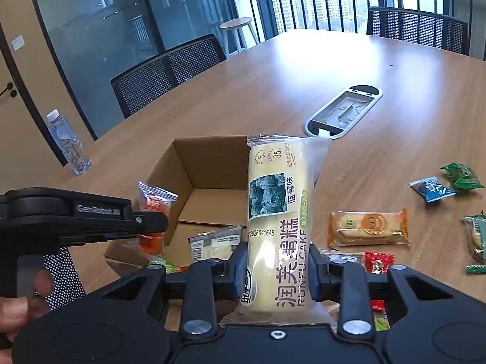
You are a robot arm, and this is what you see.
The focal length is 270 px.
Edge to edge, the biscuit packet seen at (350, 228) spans 4.0 cm.
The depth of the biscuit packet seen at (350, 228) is 31.6 cm.
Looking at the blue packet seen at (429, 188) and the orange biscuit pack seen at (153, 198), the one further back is the blue packet.
